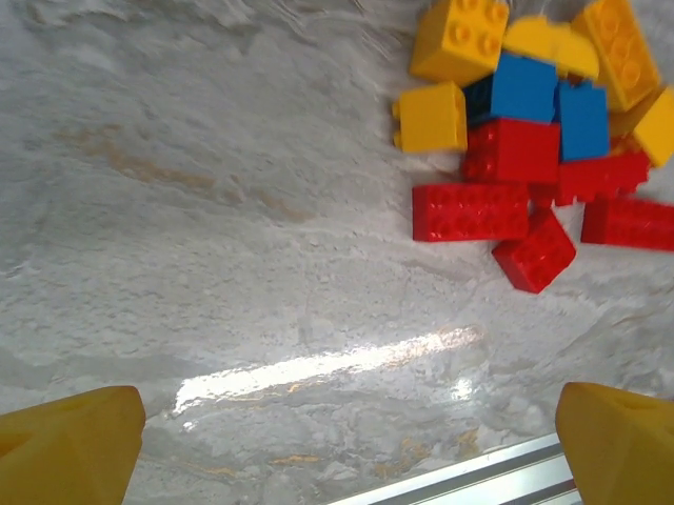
<question>Looking at this photo, which side of the orange-yellow brick seen at (x=628, y=71) holds the yellow brick seen at (x=459, y=34), left or right?</question>
<answer>left</answer>
<question>Printed on a clear overhead transparency and flipped over, which side of the yellow brick seen at (x=459, y=34) would the orange-yellow brick seen at (x=628, y=71) show up on, left or right?</question>
<answer>left</answer>
<question>For a grab at the centre of this view, which way should the robot correct to get the blue brick seen at (x=518, y=92), left or right?</question>
<answer>right</answer>
